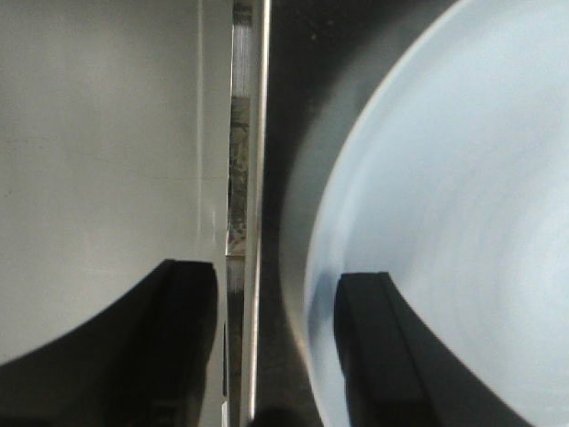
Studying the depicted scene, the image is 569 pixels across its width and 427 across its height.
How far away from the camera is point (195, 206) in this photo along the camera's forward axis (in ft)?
2.910

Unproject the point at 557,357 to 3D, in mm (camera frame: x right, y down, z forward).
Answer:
(86, 45, 146)

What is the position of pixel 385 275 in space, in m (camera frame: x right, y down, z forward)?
(0.025, 0.015, 0.113)

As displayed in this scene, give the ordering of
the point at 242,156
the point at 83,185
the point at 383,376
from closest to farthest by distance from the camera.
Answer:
the point at 383,376 → the point at 242,156 → the point at 83,185

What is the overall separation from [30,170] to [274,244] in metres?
0.858

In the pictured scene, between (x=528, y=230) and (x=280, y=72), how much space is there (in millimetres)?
85

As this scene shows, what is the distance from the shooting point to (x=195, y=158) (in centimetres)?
87.1

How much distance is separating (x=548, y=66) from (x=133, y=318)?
122 mm

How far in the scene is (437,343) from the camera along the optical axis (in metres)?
0.088

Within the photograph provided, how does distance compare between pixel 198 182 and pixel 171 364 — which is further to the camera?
pixel 198 182

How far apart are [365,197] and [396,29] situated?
1.75 inches

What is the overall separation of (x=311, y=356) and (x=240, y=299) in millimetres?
25

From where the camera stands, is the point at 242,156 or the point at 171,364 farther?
the point at 242,156

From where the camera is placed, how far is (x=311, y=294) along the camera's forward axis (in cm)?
12.0

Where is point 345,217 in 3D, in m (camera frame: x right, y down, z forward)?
(0.017, 0.001, 0.125)

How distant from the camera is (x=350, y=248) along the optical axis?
0.418ft

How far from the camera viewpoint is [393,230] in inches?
5.06

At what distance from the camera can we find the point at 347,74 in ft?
0.381

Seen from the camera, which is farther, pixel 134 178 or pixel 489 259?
pixel 134 178

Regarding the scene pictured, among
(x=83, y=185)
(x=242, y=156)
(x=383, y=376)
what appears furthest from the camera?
(x=83, y=185)

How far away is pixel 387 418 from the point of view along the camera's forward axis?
71 millimetres

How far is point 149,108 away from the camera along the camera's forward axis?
0.837 meters
